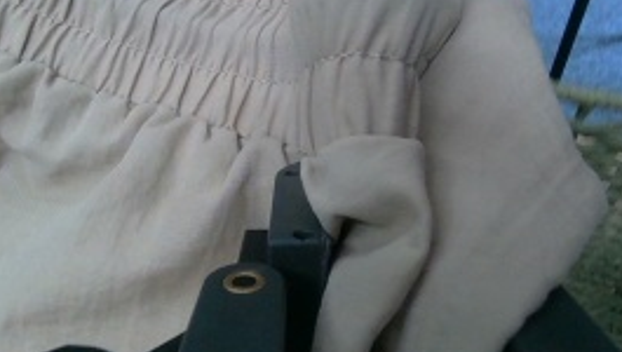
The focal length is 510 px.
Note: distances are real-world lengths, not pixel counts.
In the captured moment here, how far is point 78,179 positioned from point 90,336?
0.04m

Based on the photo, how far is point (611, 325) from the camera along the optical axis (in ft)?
0.77

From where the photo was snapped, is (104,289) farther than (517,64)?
Yes

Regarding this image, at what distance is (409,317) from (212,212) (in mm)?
48

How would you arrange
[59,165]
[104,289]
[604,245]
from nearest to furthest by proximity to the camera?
[104,289]
[59,165]
[604,245]

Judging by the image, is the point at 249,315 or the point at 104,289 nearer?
the point at 249,315

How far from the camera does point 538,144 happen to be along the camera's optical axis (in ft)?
0.25

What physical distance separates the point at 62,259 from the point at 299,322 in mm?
59

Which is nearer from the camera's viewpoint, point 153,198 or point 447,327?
point 447,327

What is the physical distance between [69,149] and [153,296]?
46mm

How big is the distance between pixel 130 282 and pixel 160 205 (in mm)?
18

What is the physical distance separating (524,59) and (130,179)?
82 millimetres

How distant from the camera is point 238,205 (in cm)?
10.6

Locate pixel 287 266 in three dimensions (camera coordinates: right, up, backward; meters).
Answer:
(-0.004, -0.014, -0.078)

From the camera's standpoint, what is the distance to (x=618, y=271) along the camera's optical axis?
23.5 cm

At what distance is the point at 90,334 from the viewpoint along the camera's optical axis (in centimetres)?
10.1

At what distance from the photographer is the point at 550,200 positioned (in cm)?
7.1

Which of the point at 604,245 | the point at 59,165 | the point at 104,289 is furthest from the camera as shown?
the point at 604,245

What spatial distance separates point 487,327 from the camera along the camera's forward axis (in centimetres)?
6.7

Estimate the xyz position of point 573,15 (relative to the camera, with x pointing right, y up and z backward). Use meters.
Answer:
(0.455, 0.278, -0.888)

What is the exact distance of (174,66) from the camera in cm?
12.8

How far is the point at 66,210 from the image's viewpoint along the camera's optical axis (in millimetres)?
119

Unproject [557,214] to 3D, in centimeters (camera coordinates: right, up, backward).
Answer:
(3.4, -0.5, -7.0)
